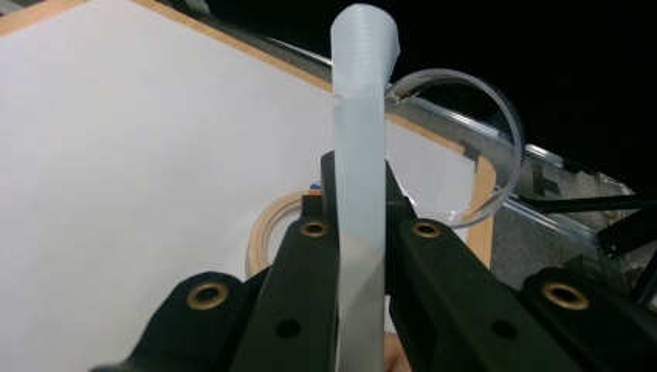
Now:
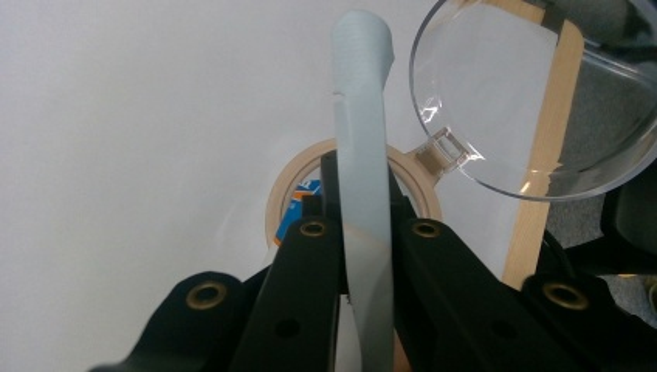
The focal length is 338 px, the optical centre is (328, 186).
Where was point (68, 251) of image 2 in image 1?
[21, 297]
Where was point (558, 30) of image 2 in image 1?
[475, 160]
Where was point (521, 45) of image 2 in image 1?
[450, 166]
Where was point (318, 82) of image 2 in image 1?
[292, 174]
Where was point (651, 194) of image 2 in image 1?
hidden
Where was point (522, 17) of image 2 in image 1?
[449, 148]
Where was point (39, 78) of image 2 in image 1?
[49, 143]
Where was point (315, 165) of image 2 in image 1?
[292, 206]
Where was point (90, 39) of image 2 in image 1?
[104, 121]
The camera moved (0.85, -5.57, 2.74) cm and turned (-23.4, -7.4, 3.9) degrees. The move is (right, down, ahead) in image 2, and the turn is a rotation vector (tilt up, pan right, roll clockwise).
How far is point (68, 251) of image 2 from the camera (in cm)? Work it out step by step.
In image 1: (21, 297)
Lens distortion: small
Corrected for the turn = (21, 297) rotated by (23.4, 7.4, -3.9) degrees = (108, 168)
Disparity in y = 168 − 251 = -83 px
Pixels from centre = 168 − 186 = -18 px
Depth = (focal length × move down − pixels from centre × move ahead) / disparity = (338 × (-5.57) − (-18) × 2.74) / (-83) = (-1882.66 − (-49.32)) / (-83) = -1833.34 / (-83) = 22.1 cm
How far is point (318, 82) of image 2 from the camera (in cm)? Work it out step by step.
In image 1: (292, 174)
Lens distortion: small
Corrected for the turn = (292, 174) rotated by (23.4, 7.4, -3.9) degrees = (329, 27)
Disparity in y = 27 − 82 = -55 px
Pixels from centre = 27 − 186 = -159 px
Depth = (focal length × move down − pixels from centre × move ahead) / disparity = (338 × (-5.57) − (-159) × 2.74) / (-55) = (-1882.66 − (-435.66)) / (-55) = -1447 / (-55) = 26.3 cm
